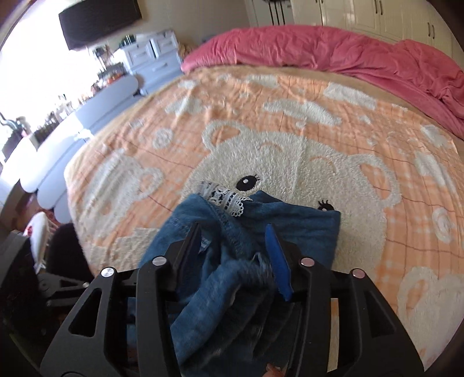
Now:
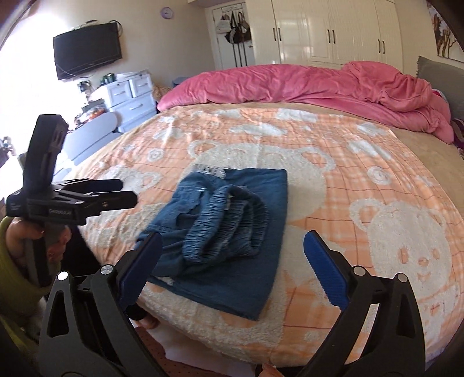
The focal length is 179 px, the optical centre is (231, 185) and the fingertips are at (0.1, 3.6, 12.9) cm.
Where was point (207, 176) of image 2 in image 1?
[215, 211]
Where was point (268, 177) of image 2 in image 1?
[309, 225]
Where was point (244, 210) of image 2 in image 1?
[257, 310]
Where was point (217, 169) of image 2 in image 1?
[232, 197]
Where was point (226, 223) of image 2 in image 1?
[227, 326]
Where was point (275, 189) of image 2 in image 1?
[318, 253]
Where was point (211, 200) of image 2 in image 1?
[210, 286]
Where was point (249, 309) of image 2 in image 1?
out of view
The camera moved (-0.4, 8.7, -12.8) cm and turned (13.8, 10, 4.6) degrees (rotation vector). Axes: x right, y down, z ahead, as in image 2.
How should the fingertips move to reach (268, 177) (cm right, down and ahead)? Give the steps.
Match in image 1: (309, 225)
Lens distortion: small
Without the rotation = (309, 225) rotated by (-13.8, -10, -4.6) degrees = (283, 264)
Shift in y = 264 - 177 = 87 px
Pixels from centre = 264 - 185 = 79 px
Depth = (focal length · move down - pixels from centre · move ahead) / shift = (179 · 8.7 - 79 · (-12.8)) / 87 = (1557.3 - (-1011.2)) / 87 = 2568.5 / 87 = 29.5 cm
Right of the camera = (x - centre x) · depth / focal length = (268 - 231) · 29.5 / 179 = 6.1 cm
Down from the camera = (y - centre y) · depth / focal length = (177 - 185) · 29.5 / 179 = -1.3 cm
Offset = (right, down, depth) - fingertips = (6.1, -1.3, 29.5) - (0.1, 3.6, 12.9) = (6.0, -4.9, 16.6) cm
Between the fingers? no
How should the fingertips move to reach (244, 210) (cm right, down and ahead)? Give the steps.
Match in image 1: (257, 310)
Lens distortion: too large to triangulate
Depth by eye ≈ 22.0 cm
Right of the camera = (x - centre x) · depth / focal length = (244 - 231) · 22.0 / 179 = 1.6 cm
Down from the camera = (y - centre y) · depth / focal length = (210 - 185) · 22.0 / 179 = 3.1 cm
Offset = (right, down, depth) - fingertips = (1.6, 3.1, 22.0) - (0.1, 3.6, 12.9) = (1.5, -0.5, 9.1) cm
Between the fingers? no
